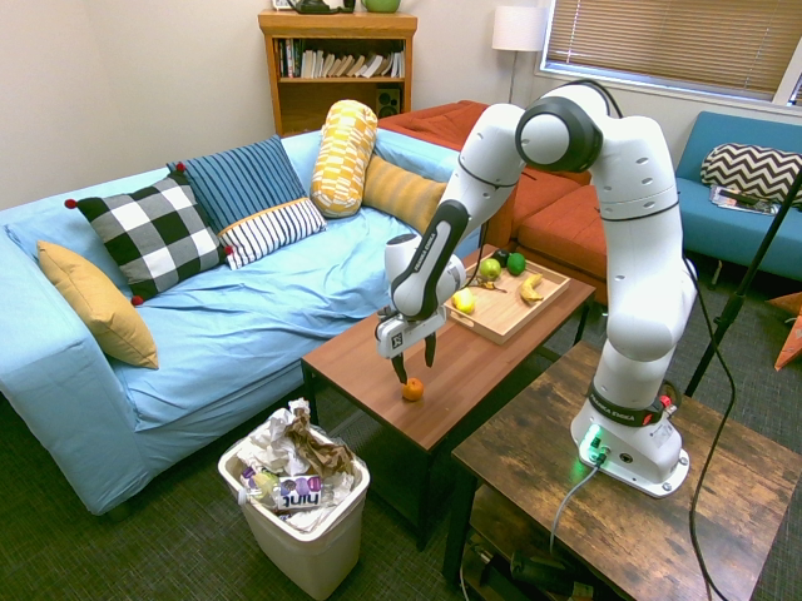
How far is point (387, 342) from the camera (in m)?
1.078
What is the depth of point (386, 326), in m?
1.078
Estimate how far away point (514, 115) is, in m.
0.781
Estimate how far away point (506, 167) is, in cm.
81.6
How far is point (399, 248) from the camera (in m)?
1.024
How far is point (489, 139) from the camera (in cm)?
80.3
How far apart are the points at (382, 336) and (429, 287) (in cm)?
20.8
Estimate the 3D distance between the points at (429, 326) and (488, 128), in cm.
49.9
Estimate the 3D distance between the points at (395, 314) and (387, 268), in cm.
10.6
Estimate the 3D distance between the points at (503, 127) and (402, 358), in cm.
56.0
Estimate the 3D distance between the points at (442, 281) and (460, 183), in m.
0.198
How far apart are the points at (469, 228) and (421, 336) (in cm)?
36.0
